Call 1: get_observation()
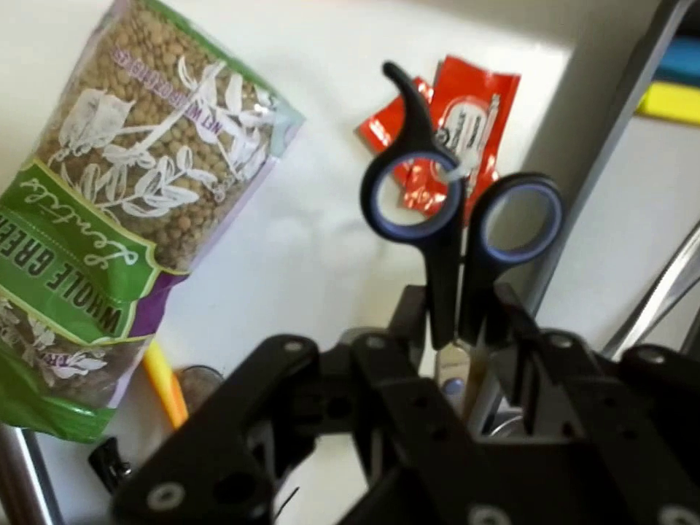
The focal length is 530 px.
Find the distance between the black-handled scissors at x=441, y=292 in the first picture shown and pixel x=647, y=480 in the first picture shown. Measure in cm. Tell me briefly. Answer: 9.1 cm
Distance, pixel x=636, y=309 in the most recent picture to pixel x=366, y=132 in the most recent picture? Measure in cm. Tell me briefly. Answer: Close to 16.5 cm.
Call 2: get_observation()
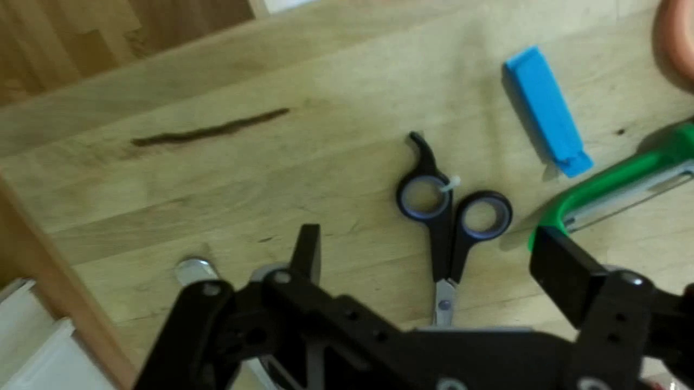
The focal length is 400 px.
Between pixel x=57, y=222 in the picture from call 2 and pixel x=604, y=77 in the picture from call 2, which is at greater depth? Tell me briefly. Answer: Probably pixel x=57, y=222 in the picture from call 2.
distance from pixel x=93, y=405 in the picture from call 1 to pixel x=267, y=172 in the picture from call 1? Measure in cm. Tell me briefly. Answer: approx 14.8 cm
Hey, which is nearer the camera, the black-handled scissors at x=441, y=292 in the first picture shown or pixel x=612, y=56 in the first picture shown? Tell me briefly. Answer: The nearer one is the black-handled scissors at x=441, y=292 in the first picture shown.
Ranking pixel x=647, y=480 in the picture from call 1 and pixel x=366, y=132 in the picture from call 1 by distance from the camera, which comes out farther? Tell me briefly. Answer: Looks like pixel x=366, y=132 in the picture from call 1.
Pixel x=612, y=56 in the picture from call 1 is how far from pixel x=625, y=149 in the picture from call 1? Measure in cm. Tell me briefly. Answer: Just about 4.7 cm.
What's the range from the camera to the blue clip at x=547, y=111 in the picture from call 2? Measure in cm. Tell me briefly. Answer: The blue clip at x=547, y=111 in the picture from call 2 sits about 18.1 cm away.
